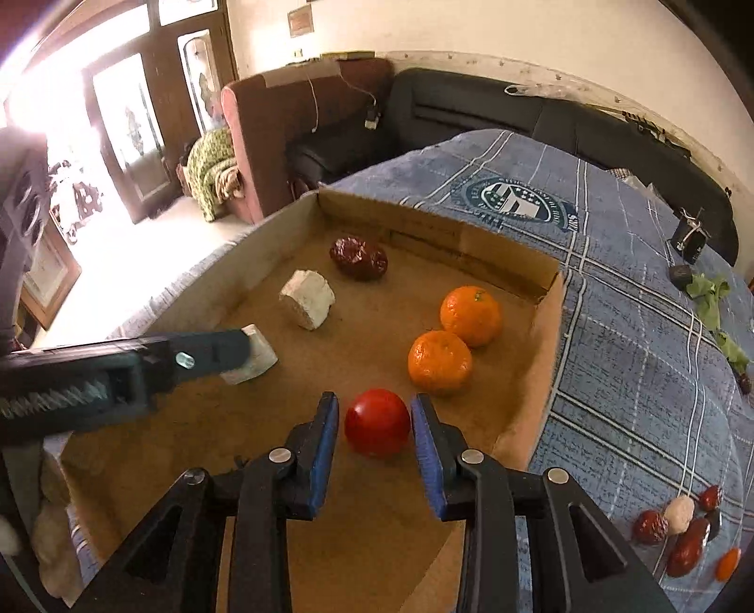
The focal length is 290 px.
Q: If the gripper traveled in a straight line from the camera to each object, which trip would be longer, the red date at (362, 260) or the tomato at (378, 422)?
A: The red date
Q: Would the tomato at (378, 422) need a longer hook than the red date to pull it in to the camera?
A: No
